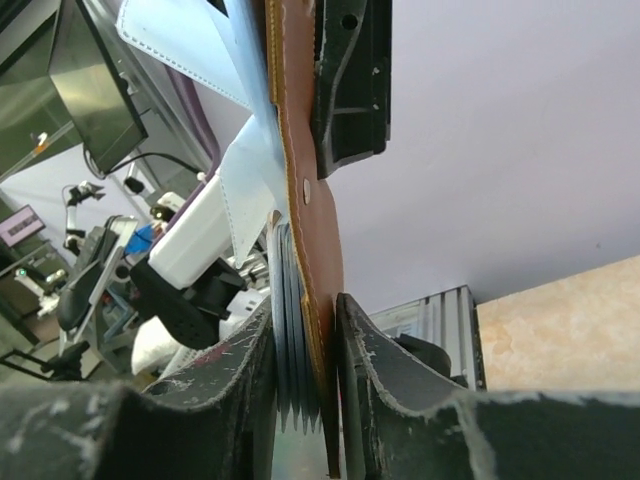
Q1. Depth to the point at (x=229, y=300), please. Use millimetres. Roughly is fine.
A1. Around 507 millimeters

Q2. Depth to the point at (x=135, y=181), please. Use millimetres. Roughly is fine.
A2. Around 3161 millimeters

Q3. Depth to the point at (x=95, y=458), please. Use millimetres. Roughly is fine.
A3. Around 33 millimeters

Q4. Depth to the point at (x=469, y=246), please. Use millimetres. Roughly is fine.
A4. Around 723 millimeters

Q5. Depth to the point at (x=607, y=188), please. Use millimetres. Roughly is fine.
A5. Around 624 millimeters

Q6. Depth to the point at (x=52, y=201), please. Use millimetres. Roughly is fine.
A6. Around 3359 millimeters

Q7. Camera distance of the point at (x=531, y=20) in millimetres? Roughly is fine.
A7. Around 547 millimeters

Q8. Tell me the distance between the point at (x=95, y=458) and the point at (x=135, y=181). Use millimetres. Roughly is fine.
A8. Around 3429 millimeters

